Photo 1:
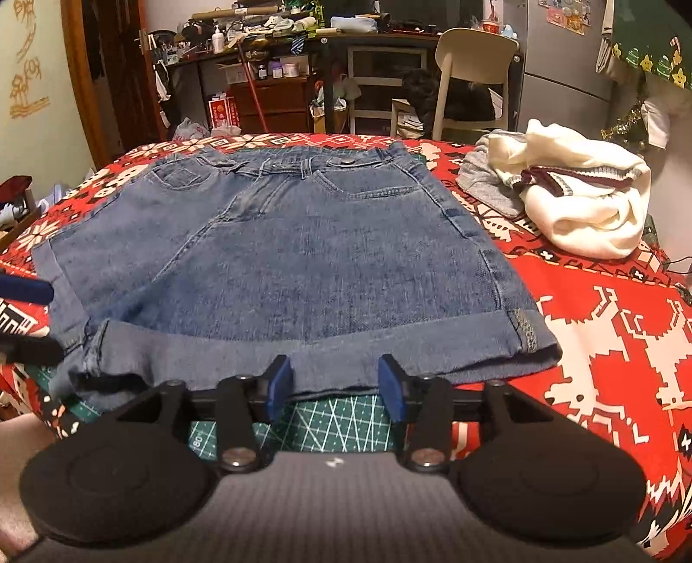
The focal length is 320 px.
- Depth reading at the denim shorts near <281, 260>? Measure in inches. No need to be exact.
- roughly 9 inches
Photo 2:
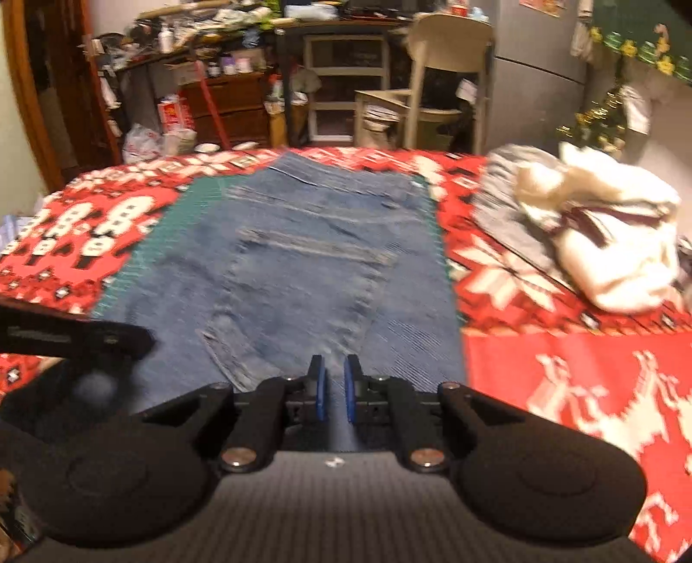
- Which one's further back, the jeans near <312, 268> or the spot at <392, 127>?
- the spot at <392, 127>
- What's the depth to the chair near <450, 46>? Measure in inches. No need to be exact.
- roughly 28 inches
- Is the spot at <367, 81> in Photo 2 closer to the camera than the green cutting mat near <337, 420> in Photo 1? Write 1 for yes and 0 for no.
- 0
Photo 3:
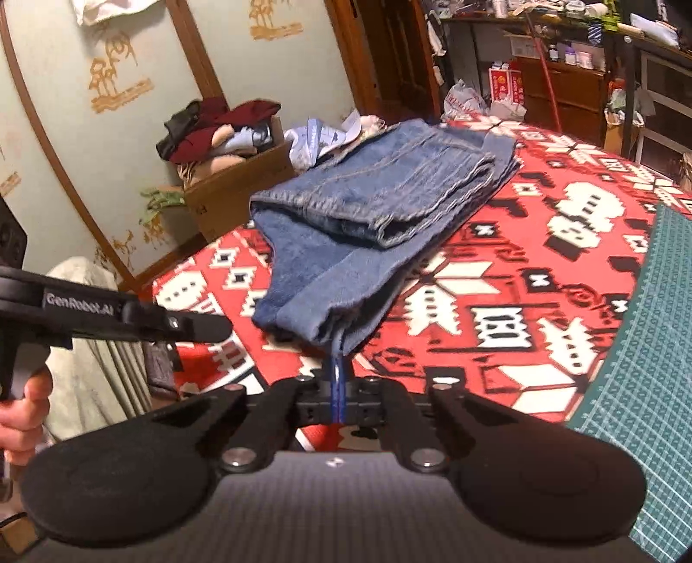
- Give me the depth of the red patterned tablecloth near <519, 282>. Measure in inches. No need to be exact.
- roughly 8 inches
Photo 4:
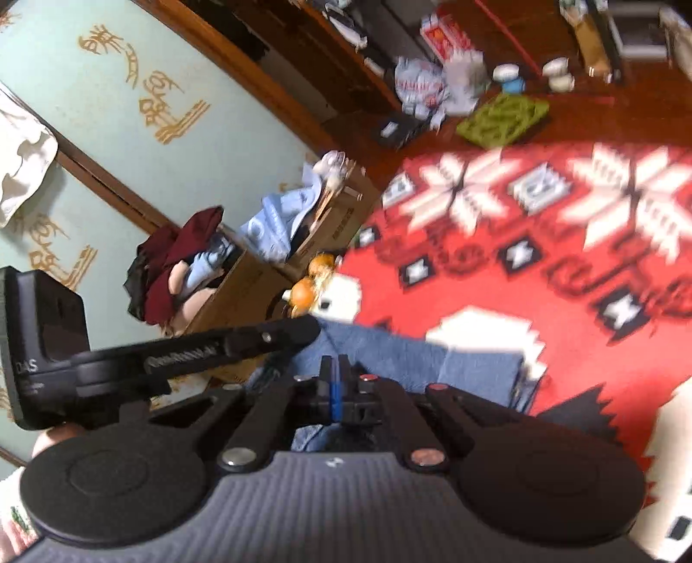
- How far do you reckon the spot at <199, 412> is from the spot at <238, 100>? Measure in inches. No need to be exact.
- roughly 57 inches
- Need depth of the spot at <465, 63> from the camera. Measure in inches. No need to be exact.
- roughly 43 inches
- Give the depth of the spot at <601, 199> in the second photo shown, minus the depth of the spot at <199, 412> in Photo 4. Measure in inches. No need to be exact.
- 6 inches
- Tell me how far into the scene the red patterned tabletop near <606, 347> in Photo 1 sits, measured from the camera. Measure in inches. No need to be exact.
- roughly 7 inches
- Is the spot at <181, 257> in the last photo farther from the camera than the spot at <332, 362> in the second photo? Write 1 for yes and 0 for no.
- 1
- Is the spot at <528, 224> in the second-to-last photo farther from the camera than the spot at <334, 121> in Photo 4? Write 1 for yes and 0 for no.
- 0
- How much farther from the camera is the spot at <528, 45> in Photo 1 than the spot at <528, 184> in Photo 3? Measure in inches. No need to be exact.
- 25 inches
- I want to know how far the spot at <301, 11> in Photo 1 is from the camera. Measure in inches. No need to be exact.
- roughly 54 inches
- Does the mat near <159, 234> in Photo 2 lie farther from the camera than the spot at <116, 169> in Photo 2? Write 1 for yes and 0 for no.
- 0
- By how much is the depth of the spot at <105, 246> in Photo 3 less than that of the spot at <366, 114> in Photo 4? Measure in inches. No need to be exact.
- 34 inches
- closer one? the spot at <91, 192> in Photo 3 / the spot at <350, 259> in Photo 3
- the spot at <350, 259> in Photo 3
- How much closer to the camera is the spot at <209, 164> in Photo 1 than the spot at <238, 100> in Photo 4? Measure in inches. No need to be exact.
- 31 inches
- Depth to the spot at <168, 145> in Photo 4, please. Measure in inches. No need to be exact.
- roughly 42 inches
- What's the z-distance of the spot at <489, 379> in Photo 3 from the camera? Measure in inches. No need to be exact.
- roughly 6 inches
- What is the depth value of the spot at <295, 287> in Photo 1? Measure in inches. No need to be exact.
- roughly 8 inches
